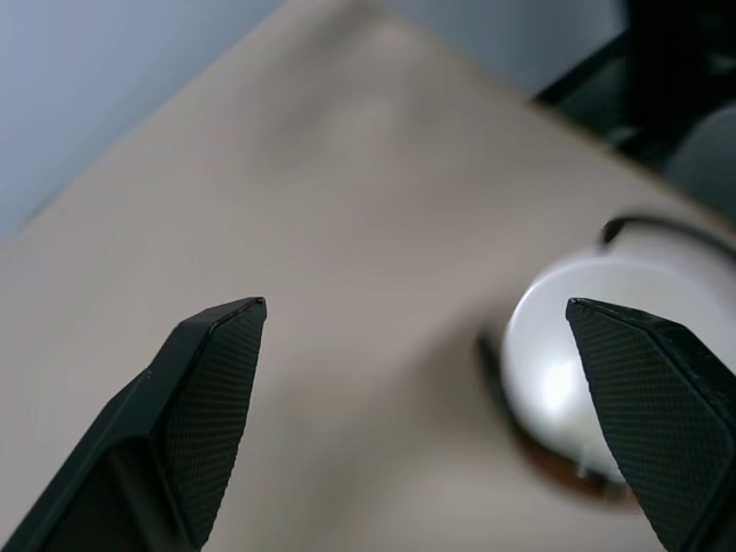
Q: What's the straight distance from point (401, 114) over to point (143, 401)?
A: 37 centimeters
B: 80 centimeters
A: A: 37 centimeters
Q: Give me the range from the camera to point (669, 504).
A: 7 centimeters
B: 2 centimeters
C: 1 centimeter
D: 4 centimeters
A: A: 7 centimeters
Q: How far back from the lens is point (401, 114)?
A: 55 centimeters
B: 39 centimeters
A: B: 39 centimeters
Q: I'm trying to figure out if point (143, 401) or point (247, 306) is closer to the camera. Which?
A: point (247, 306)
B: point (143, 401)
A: B: point (143, 401)
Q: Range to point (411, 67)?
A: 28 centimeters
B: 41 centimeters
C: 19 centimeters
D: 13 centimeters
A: B: 41 centimeters
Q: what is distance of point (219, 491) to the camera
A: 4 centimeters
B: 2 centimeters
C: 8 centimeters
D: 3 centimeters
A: C: 8 centimeters
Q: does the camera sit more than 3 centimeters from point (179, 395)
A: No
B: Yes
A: B: Yes
